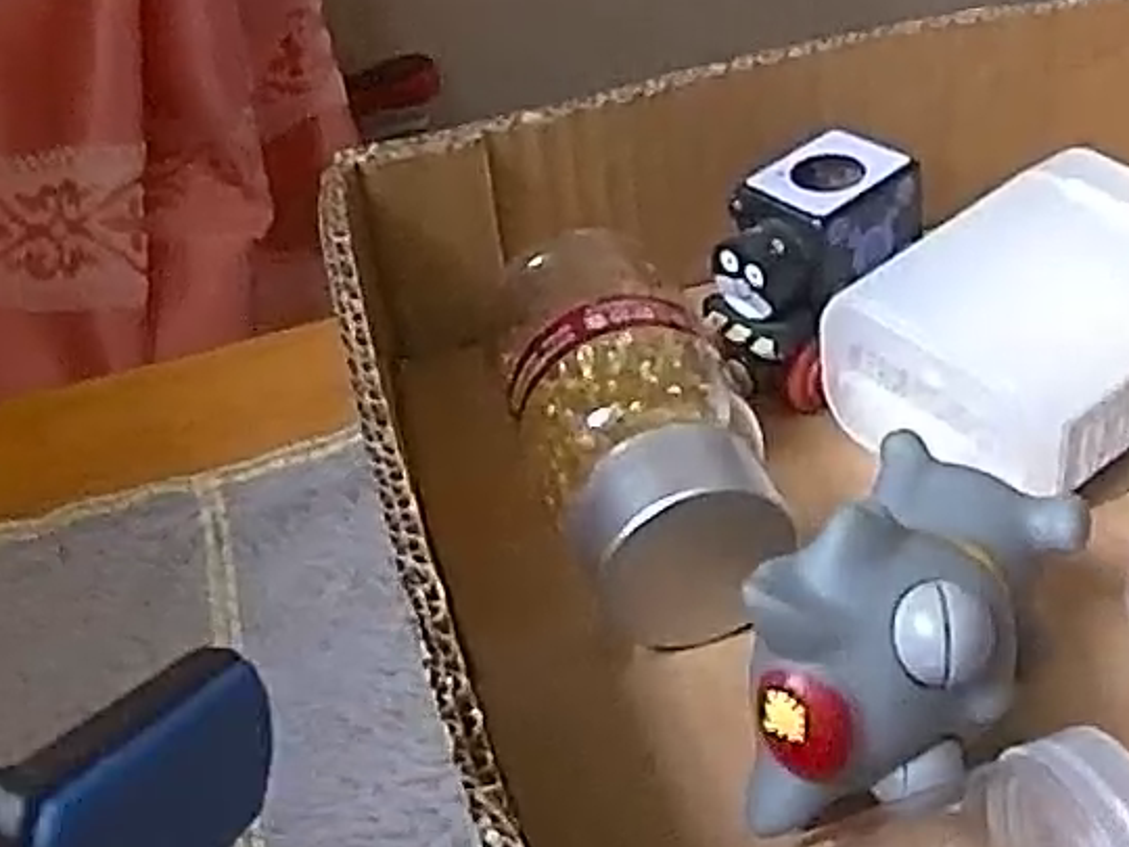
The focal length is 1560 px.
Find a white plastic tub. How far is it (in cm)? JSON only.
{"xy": [1035, 314], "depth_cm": 32.4}
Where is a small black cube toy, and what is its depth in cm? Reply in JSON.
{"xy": [816, 241], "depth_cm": 33.9}
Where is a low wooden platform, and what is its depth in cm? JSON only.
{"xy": [42, 427], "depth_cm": 37.9}
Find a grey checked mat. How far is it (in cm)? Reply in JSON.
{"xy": [1, 630], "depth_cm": 31.9}
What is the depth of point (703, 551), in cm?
28.5
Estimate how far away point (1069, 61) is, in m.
0.409
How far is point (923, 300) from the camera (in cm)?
32.8
